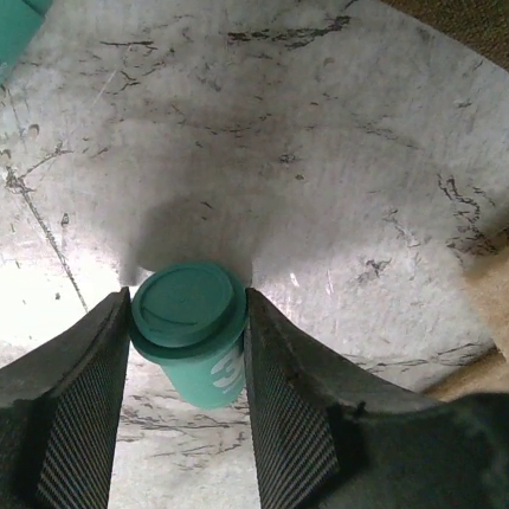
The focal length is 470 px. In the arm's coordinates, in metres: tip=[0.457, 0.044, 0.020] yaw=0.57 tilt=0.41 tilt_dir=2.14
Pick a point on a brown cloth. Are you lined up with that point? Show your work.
Brown cloth: at (504, 8)
Going straight down, the gripper lands at: (175, 303)
Offset right in the picture ≈ 0.076 m
Offset up in the picture ≈ 0.084 m
Picture right, in the arm's axes = (cos(yaw), sin(yaw)) = (cos(0.57), sin(0.57)) = (0.842, 0.540)
Picture up, in the arm's axes = (-sin(yaw), cos(yaw)) = (-0.540, 0.842)
Move = offset right · picture right + offset up · picture up = 0.076 · (0.842, 0.540) + 0.084 · (-0.540, 0.842) = (0.019, 0.112) m
New position = tip + move = (0.457, 0.044) + (0.019, 0.112) = (0.476, 0.156) m
Distance to move = √(0.019² + 0.112²) = 0.114 m
Lined up (within 0.02 m)? 0.114 ≥ 0.02, so no
